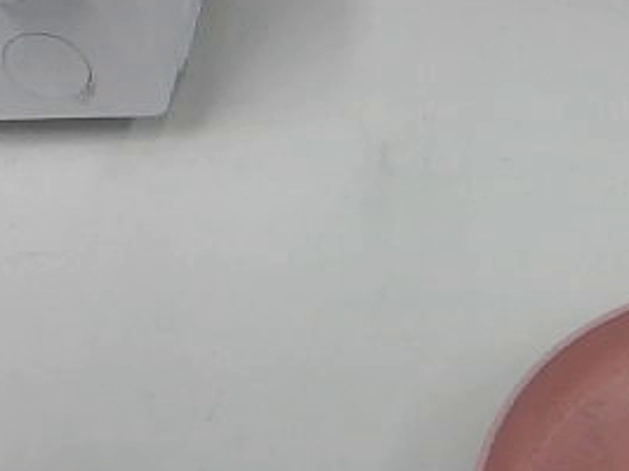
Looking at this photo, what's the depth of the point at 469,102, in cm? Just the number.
54.5
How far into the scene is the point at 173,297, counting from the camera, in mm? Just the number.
481
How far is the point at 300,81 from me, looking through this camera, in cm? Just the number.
57.0
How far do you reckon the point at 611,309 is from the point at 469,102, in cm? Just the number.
14.0
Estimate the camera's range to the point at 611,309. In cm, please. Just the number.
44.9
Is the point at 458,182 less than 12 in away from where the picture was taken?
No.
